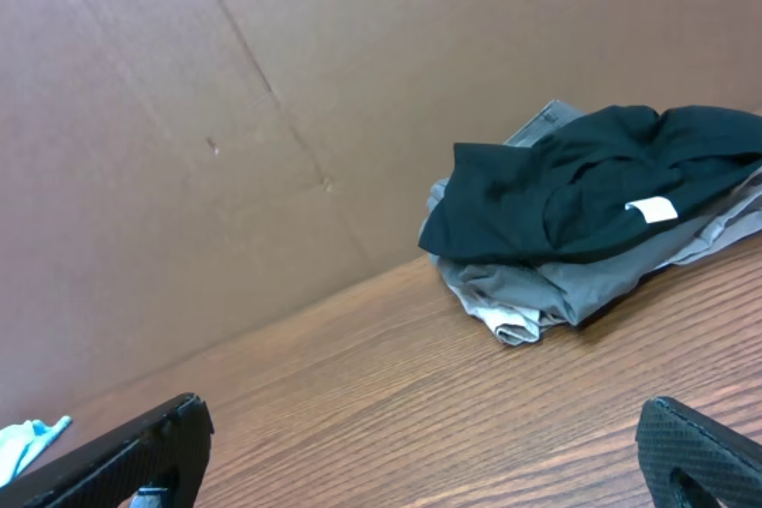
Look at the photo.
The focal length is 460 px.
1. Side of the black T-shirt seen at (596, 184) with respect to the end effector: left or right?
Right.
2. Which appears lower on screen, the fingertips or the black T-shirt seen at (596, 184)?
The fingertips.
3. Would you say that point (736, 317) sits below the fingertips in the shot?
No.
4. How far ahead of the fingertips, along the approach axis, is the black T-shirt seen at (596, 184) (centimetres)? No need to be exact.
31 centimeters.
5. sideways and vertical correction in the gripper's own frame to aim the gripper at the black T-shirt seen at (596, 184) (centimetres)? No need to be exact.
Right 15 centimeters / down 4 centimeters.
